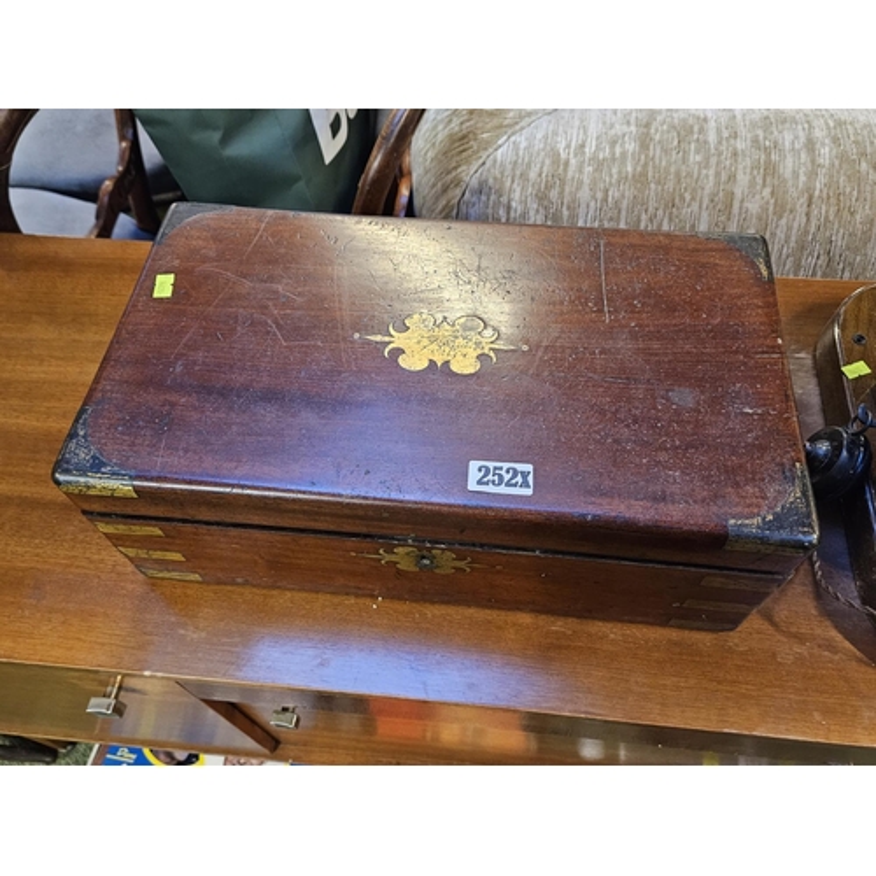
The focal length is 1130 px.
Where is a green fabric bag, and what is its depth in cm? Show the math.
Pixel: (265, 155)
Opposite edges: (156, 146), (365, 163)
Span in the image = √((365 - 156)² + (163 - 146)²) = 210 px
Real span ≈ 19.0 cm
Depth = focal length · real span / span in the image = 1130 · 19.0 / 210 = 102.2 cm
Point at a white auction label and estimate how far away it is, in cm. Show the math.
Pixel: (500, 477)
Opposite edges: (468, 473), (531, 480)
Span in the image = √((531 - 468)² + (480 - 473)²) = 63 px
Real span ≈ 3.8 cm
Depth = focal length · real span / span in the image = 1130 · 3.8 / 63 = 68.2 cm
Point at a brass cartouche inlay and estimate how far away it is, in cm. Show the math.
Pixel: (442, 342)
Opposite edges: (365, 337), (524, 347)
Span in the image = √((524 - 365)² + (347 - 337)²) = 159 px
Real span ≈ 10.4 cm
Depth = focal length · real span / span in the image = 1130 · 10.4 / 159 = 73.9 cm
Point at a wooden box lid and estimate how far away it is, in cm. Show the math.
Pixel: (454, 389)
Opposite edges: (102, 363), (791, 410)
Span in the image = √((791 - 102)² + (410 - 363)²) = 691 px
Real span ≈ 43.6 cm
Depth = focal length · real span / span in the image = 1130 · 43.6 / 691 = 71.3 cm
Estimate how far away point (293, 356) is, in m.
0.733
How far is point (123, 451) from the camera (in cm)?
69.3
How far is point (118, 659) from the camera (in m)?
0.746
